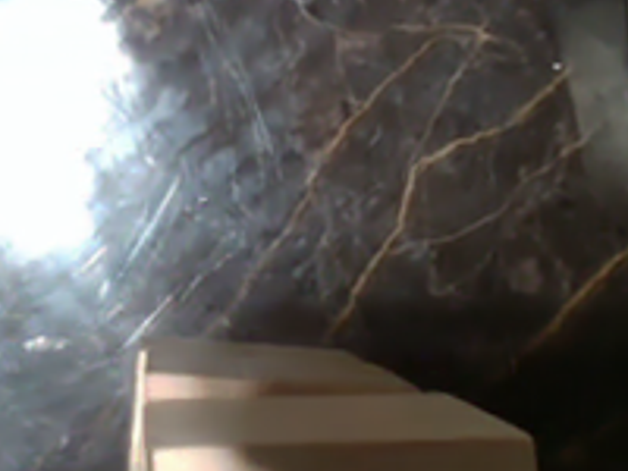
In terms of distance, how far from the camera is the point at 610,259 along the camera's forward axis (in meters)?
0.35

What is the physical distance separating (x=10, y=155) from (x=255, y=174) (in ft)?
0.19

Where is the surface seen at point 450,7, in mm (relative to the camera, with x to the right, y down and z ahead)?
(32, -54, 348)

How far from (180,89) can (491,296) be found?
89 mm

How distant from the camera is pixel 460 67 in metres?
0.35

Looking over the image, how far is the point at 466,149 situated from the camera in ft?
1.14

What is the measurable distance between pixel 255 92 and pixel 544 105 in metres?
0.07

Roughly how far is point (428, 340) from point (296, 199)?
0.150ft

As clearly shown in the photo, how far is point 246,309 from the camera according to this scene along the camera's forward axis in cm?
34.1

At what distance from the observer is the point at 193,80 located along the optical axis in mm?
339

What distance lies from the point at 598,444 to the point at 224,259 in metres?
0.10

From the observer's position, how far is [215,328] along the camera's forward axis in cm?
34.0

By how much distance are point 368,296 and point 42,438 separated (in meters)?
0.09

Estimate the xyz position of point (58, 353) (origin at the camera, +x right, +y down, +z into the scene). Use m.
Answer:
(-0.060, 0.028, 0.334)

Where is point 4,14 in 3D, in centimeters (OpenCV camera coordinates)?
(-7.3, -5.3, 33.3)

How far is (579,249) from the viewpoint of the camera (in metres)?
0.35

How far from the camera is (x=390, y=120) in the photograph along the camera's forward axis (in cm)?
34.6

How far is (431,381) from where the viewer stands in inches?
13.65
